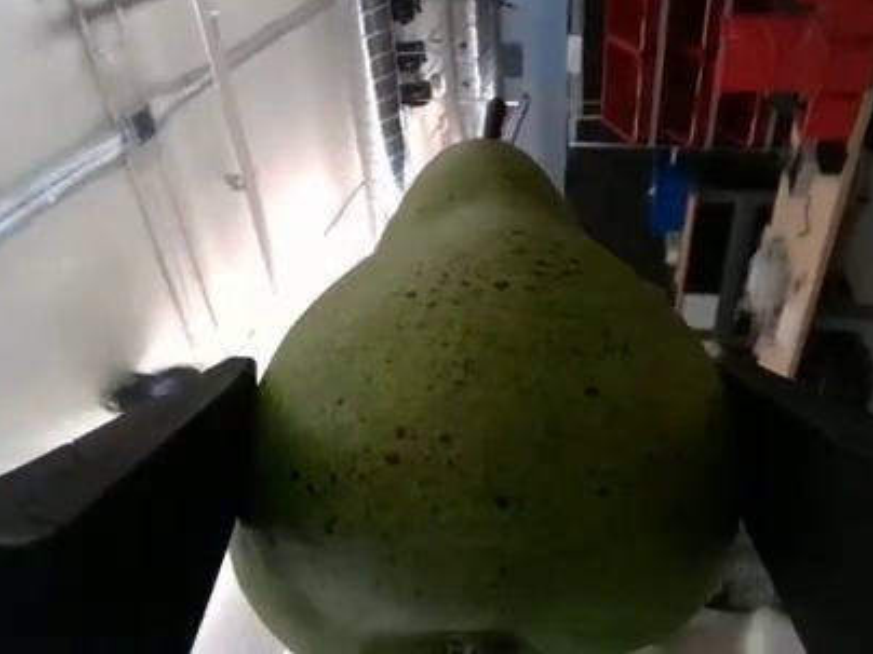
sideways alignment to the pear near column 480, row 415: left by 4 mm
